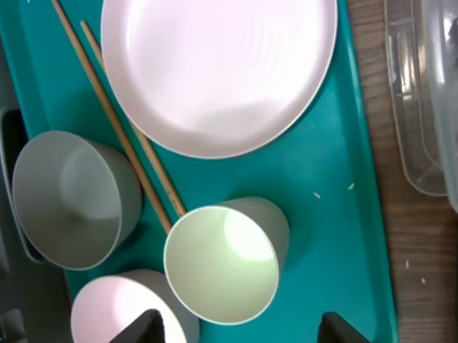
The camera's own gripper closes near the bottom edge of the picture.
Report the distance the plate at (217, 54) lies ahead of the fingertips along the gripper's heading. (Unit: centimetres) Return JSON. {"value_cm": 23.7}
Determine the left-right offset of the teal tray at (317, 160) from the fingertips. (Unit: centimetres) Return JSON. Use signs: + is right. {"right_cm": 5.8}
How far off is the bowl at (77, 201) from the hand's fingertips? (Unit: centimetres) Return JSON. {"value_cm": 31.6}
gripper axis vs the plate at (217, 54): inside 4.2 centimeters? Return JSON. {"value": false}
